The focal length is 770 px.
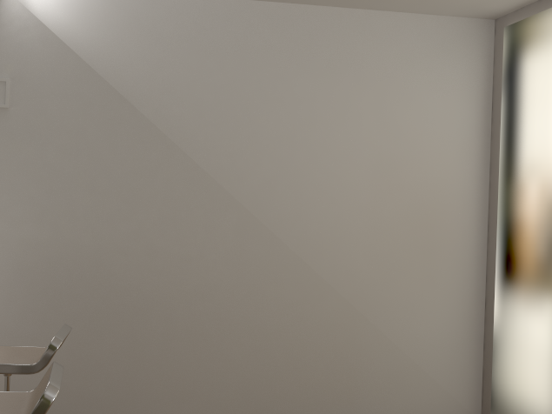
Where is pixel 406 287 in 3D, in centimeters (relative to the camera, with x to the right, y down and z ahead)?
(87, 54, 525)

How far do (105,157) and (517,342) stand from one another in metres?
2.81

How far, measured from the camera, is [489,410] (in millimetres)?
5280

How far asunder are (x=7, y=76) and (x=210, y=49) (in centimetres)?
129

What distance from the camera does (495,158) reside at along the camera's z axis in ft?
17.4

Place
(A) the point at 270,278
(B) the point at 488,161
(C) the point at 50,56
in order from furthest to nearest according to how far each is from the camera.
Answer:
(B) the point at 488,161
(A) the point at 270,278
(C) the point at 50,56

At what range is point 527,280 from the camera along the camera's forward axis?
16.0 feet

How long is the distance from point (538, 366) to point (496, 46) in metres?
2.13

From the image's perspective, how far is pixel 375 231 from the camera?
5195mm

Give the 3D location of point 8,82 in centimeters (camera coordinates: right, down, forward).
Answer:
(-164, -76, 460)

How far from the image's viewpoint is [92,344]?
4753 millimetres

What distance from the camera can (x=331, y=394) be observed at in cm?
513

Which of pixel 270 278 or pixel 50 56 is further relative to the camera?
pixel 270 278

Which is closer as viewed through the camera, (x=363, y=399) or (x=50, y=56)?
(x=50, y=56)

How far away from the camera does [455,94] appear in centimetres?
532

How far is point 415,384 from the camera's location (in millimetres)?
5266

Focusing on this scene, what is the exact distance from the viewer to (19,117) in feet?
15.2

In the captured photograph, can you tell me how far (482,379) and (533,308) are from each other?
0.83m

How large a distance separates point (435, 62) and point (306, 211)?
1.34 meters

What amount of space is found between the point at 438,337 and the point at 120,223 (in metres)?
2.26

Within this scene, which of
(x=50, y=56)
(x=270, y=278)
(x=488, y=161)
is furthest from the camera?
(x=488, y=161)

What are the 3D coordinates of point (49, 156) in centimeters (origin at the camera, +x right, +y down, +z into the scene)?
(-140, -32, 468)

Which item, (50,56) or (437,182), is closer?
(50,56)
